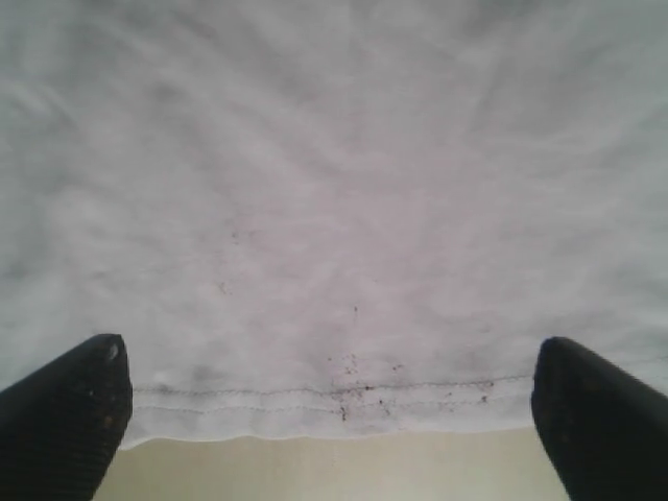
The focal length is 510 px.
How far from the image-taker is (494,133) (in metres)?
0.155

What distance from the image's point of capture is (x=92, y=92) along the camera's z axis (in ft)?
0.534

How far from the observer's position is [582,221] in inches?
6.32

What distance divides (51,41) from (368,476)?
185 mm

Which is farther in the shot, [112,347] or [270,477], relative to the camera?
[270,477]

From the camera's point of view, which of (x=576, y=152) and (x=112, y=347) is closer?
(x=112, y=347)

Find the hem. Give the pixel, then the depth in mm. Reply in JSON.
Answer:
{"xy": [334, 401], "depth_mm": 185}

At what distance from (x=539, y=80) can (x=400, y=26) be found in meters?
0.043

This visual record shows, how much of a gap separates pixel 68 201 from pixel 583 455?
0.165 meters

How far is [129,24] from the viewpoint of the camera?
6.13 inches

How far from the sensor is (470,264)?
0.168m

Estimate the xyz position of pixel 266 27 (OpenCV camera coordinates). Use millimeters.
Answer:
(-19, -60, 152)

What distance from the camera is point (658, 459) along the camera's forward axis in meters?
0.080

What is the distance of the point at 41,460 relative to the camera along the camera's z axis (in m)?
0.086

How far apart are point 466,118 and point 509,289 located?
0.058 metres

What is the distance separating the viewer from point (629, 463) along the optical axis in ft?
0.285

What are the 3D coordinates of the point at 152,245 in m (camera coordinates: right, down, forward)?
(-0.061, 0.005, 0.176)

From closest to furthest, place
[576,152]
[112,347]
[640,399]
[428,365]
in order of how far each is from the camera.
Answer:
[640,399]
[112,347]
[576,152]
[428,365]
